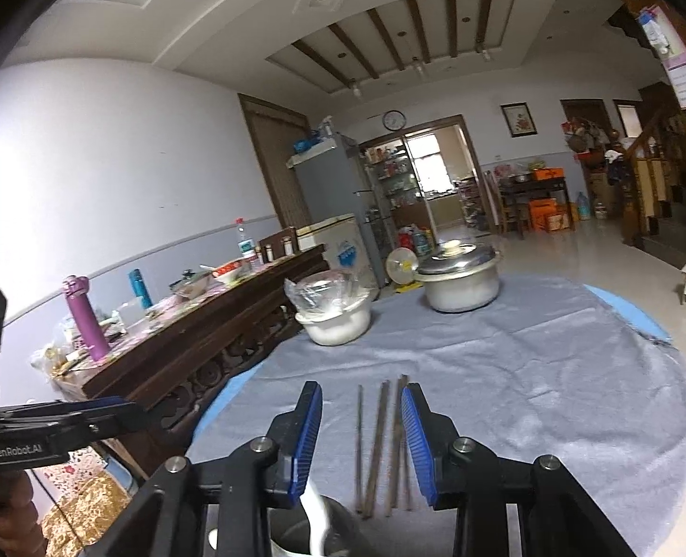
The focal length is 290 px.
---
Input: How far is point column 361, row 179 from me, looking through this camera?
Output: 3.31 meters
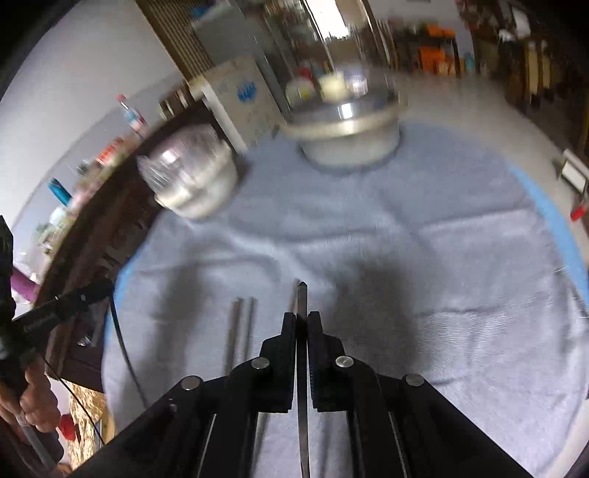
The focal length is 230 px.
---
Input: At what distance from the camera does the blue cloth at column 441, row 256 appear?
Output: 0.21 meters
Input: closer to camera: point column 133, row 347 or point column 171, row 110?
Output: Point column 133, row 347
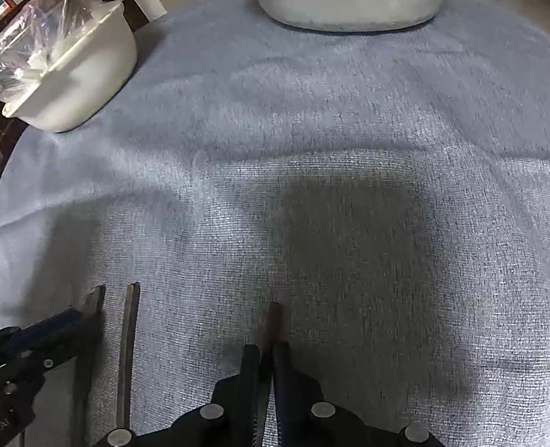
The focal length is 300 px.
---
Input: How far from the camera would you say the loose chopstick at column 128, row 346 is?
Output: 0.14 meters
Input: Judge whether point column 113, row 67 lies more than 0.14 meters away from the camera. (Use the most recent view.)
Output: Yes
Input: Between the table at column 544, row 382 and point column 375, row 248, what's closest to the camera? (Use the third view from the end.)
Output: The table at column 544, row 382
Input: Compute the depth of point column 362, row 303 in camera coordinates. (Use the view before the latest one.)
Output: 0.22 meters
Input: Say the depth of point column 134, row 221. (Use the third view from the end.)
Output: 1.36 meters
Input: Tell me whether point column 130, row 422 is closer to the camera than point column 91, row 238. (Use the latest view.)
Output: Yes
